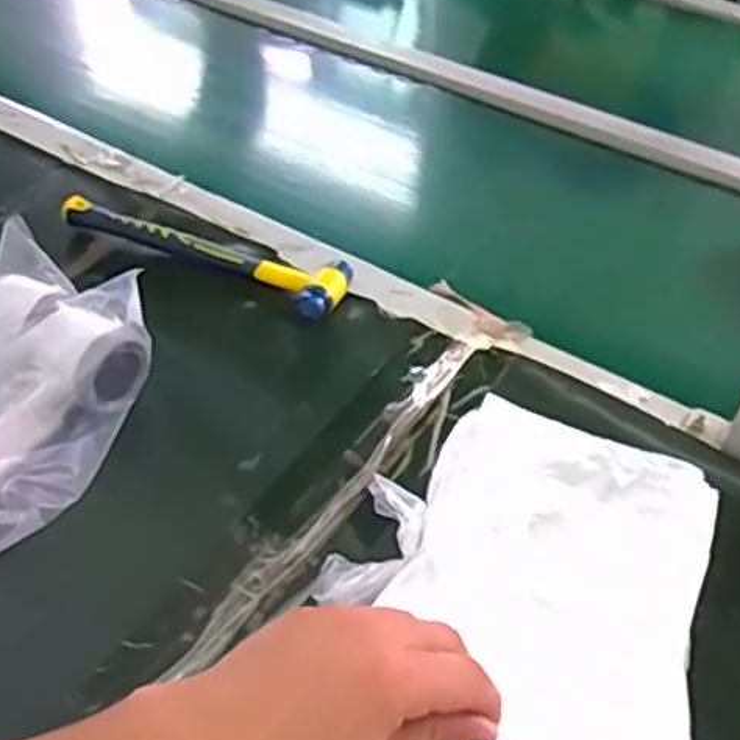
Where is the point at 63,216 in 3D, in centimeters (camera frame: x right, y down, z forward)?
(-25.2, -12.3, 72.2)

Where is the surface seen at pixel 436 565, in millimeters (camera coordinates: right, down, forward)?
(34, 103, 449)

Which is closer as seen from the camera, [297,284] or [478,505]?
[478,505]

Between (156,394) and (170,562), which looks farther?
(156,394)

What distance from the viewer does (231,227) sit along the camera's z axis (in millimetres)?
744

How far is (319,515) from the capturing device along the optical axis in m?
0.53

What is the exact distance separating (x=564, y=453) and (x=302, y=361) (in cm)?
21.6

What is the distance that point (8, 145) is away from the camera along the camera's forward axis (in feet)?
2.73

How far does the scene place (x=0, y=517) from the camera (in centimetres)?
50.9

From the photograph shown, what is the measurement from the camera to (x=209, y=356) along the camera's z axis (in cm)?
63.0

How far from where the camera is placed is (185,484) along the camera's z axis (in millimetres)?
550

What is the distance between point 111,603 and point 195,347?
0.678 ft

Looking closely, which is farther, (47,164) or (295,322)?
(47,164)

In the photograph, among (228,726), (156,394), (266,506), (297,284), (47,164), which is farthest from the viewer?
(47,164)

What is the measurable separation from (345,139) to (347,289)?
6.031ft

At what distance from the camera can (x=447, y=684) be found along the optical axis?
12.77 inches

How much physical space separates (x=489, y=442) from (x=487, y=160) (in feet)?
5.71

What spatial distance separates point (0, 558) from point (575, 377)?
1.283 feet

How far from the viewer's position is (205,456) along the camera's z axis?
0.57 m

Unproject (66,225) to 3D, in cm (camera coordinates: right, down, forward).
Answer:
(-25.3, -11.7, 73.1)

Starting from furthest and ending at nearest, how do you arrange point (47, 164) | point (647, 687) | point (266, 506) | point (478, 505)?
1. point (47, 164)
2. point (266, 506)
3. point (478, 505)
4. point (647, 687)

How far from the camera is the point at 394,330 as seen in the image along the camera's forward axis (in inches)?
25.99
